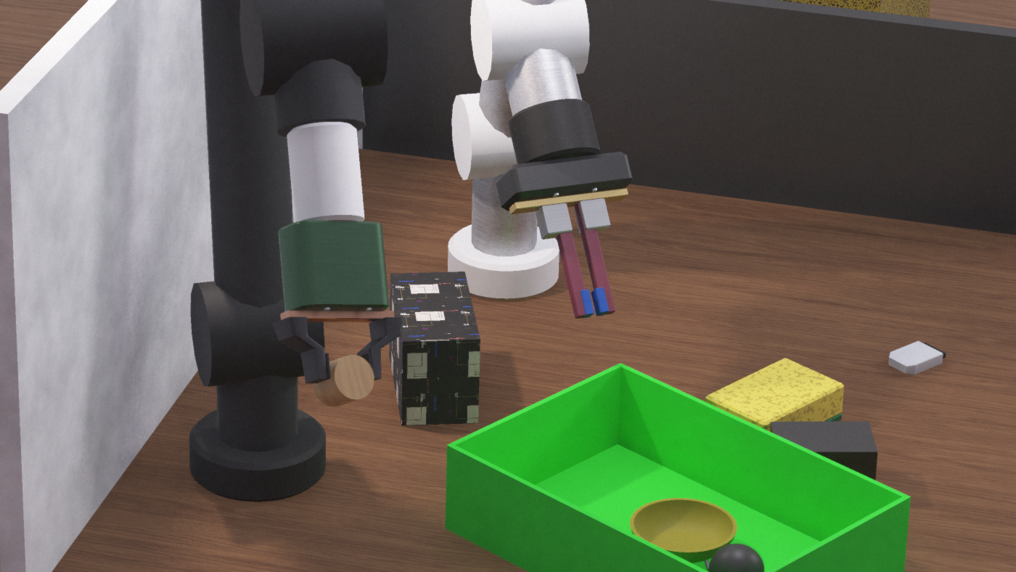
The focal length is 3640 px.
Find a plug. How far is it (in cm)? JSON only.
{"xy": [916, 358], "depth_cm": 312.4}
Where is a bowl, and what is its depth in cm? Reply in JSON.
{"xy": [684, 527], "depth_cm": 285.5}
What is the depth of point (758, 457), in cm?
287.7
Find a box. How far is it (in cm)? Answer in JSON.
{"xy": [435, 348], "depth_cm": 298.5}
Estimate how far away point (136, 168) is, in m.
2.859
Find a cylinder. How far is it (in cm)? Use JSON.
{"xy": [345, 381], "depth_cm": 257.0}
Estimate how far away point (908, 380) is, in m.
3.110
